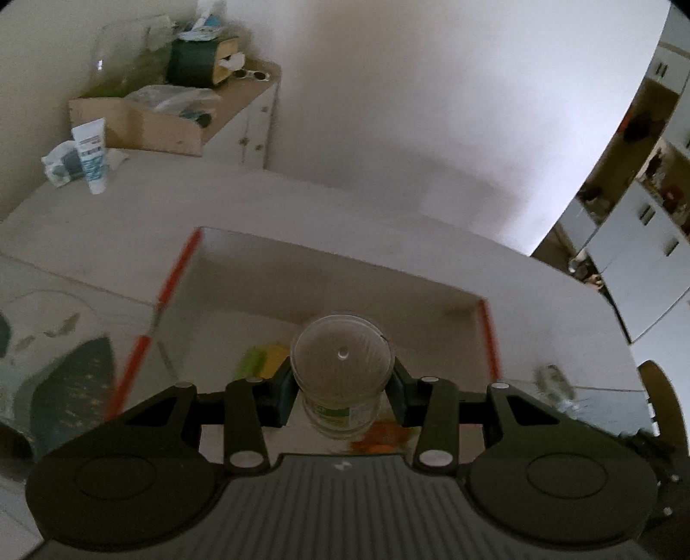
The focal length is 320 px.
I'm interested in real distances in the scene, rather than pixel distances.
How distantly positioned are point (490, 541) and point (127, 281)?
15.49 inches

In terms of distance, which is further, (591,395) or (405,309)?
(591,395)

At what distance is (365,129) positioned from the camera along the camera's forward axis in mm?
1034

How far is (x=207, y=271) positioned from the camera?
0.29 meters

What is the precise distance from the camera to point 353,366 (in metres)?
0.13

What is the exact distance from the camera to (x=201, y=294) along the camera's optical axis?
0.30 m

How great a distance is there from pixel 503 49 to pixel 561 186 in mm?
632

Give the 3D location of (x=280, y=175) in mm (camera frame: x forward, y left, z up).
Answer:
(521, 107, 188)

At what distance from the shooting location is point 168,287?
0.21 metres

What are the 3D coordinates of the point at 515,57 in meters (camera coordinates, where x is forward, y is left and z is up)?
(0.752, -0.572, 0.758)

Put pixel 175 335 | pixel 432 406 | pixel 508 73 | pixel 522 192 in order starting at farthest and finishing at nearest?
1. pixel 522 192
2. pixel 508 73
3. pixel 175 335
4. pixel 432 406

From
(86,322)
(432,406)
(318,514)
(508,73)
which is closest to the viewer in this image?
(318,514)

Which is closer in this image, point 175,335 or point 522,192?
point 175,335

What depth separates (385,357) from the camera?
0.429ft

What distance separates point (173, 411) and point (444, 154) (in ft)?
3.93

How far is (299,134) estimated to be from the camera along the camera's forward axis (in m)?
1.06

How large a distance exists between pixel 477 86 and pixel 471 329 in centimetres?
96.7

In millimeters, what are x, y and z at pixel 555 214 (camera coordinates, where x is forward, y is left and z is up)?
(1189, -952, 317)

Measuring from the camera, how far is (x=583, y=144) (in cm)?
92.1

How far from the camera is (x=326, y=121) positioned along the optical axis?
1.02 m

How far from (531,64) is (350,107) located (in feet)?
2.19

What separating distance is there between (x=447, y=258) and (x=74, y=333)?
524mm

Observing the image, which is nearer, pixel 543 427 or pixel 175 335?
pixel 543 427
